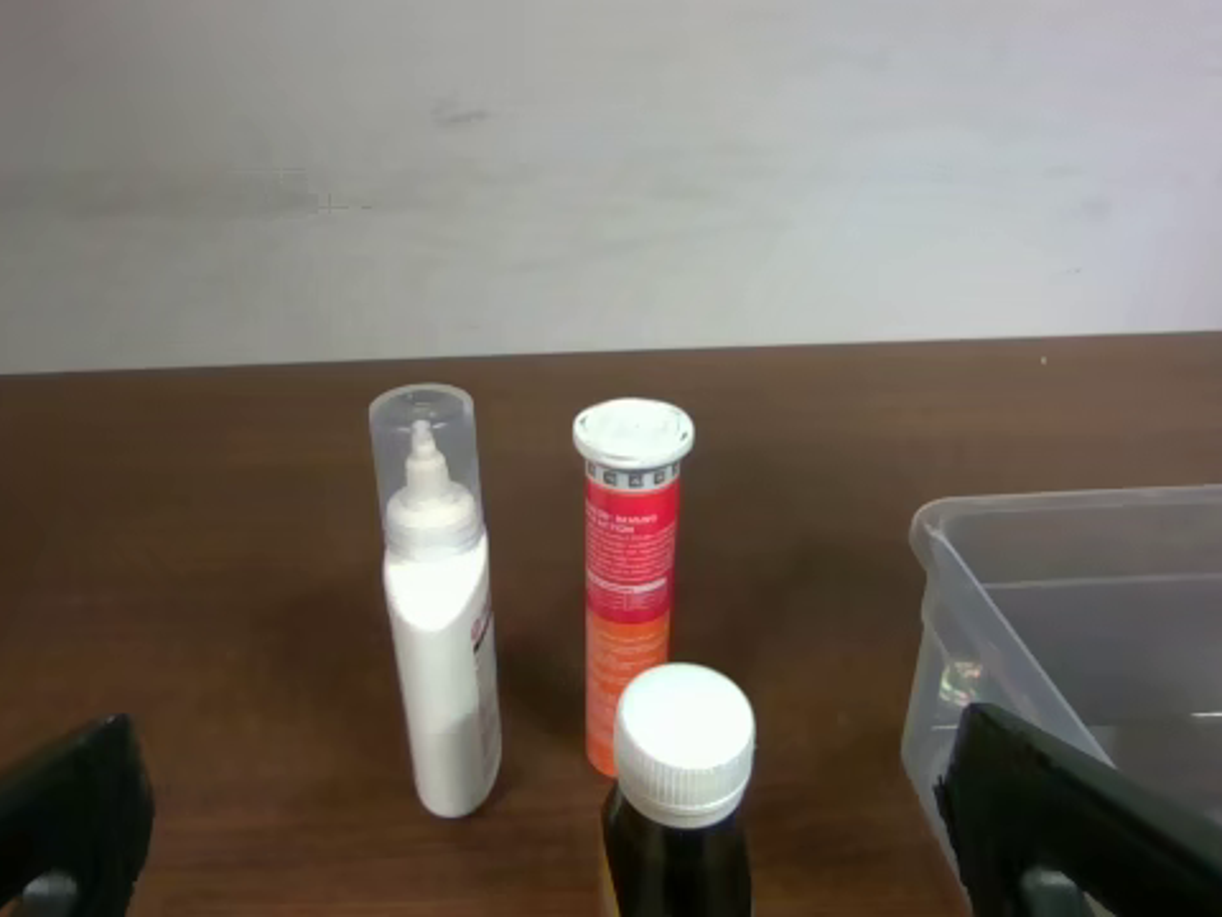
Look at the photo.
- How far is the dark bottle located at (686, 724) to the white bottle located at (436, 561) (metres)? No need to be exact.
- 0.10 m
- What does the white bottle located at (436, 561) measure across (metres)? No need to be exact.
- 0.03 m
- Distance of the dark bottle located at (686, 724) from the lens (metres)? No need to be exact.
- 0.18 m
